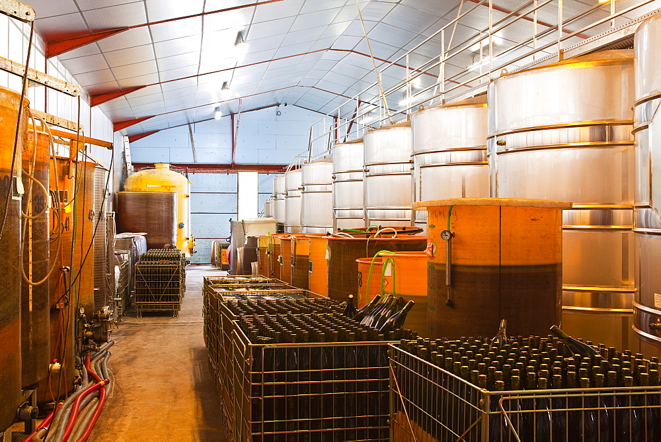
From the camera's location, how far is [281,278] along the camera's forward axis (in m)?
11.4

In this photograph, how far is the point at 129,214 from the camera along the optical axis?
1848 cm

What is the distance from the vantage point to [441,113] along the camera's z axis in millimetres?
8141

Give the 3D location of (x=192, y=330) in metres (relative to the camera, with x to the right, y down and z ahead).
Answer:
(-2.45, 1.94, 10.97)

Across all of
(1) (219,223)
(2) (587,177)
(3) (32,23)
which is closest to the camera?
(3) (32,23)

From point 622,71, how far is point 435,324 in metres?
2.93

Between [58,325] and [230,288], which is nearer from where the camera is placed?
[58,325]

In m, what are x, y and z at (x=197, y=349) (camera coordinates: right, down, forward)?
(-2.02, 1.94, 9.37)

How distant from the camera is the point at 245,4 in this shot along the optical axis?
12.7m

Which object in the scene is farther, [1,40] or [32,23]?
[1,40]

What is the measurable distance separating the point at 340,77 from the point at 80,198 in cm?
1698

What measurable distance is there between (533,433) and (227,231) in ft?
88.6

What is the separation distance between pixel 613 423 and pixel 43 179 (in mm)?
4737

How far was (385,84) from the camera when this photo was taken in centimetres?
2230

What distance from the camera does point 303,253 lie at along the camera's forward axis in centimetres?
1010

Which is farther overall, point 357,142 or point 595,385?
point 357,142

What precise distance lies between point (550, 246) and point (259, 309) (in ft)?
7.41

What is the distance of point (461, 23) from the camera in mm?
16125

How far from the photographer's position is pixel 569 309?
5.66m

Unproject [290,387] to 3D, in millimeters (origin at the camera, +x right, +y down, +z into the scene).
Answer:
(-228, 950, 3529)

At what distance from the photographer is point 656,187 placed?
13.3ft

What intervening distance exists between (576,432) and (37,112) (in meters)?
5.13

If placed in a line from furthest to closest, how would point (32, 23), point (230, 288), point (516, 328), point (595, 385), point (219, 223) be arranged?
point (219, 223) → point (230, 288) → point (516, 328) → point (32, 23) → point (595, 385)
